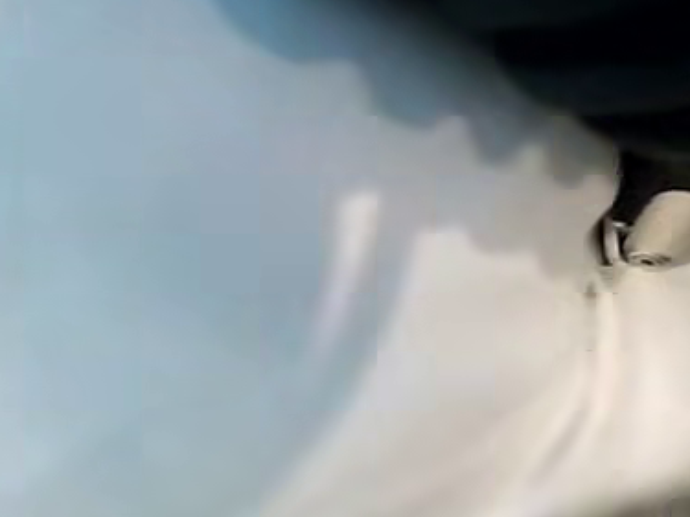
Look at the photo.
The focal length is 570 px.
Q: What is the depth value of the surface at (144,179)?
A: 77 millimetres.
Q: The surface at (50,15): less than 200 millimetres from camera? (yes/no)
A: Yes.
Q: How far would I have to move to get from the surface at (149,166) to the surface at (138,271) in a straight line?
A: 14 millimetres.
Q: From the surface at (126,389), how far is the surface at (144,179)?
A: 29 millimetres.
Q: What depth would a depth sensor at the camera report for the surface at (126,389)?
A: 81 millimetres.
